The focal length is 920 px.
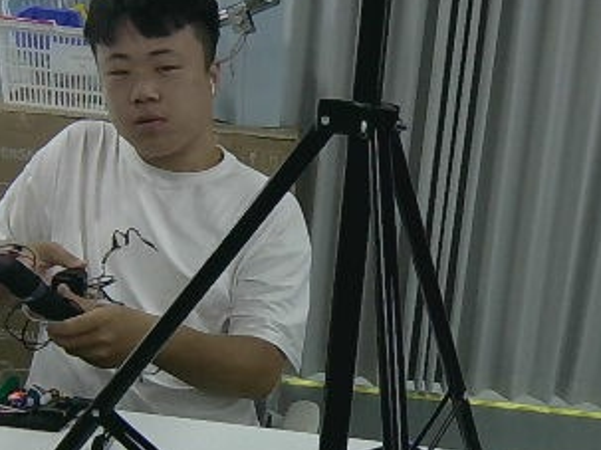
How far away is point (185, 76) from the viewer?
141.4 centimetres

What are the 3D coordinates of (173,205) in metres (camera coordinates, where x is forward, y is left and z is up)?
(1.522, 0.202, 0.030)

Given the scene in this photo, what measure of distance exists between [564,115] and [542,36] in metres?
0.286

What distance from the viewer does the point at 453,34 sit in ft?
10.643

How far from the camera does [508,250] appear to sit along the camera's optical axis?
334.8cm

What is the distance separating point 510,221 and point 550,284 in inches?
11.13

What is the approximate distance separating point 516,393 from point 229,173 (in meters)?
2.214

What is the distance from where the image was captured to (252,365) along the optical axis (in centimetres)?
148.3

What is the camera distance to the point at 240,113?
9.559 ft

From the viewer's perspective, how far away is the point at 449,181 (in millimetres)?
3315

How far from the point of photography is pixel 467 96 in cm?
326.5

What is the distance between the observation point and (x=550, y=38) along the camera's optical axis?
3232 mm

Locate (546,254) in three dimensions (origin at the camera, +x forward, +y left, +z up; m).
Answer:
(3.330, -0.903, -0.106)

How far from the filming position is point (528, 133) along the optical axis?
3.280 m

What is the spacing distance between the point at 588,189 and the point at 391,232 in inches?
112.55

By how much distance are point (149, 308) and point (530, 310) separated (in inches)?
85.34

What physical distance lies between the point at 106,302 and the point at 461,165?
2101mm

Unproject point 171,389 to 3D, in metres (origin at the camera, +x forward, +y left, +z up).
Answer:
(1.410, 0.194, -0.250)
